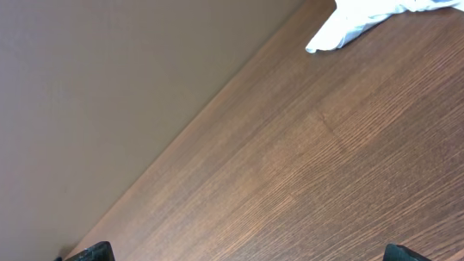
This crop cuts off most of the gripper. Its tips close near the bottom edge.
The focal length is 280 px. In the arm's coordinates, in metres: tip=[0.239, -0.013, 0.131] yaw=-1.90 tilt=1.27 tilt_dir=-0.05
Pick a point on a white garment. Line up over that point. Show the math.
White garment: pixel (357, 14)
Going straight down, the gripper lands: below the picture
Gap right in the picture ~ 0.065 m
Gap up in the picture ~ 0.354 m
Picture right, in the arm's axes = (cos(yaw), sin(yaw)) = (cos(-1.90), sin(-1.90)) = (-0.323, -0.946)
Picture up, in the arm's axes = (-sin(yaw), cos(yaw)) = (0.946, -0.323)
Move = gap right * picture right + gap up * picture up = 0.065 * (-0.323, -0.946) + 0.354 * (0.946, -0.323) = (0.314, -0.176) m
Target = tip + move = (0.239, -0.013) + (0.314, -0.176) = (0.553, -0.189) m
Length of the move = sqrt(0.314**2 + (-0.176)**2) = 0.360 m
Lined up already (within 0.02 m)? 0.360 >= 0.02, so no
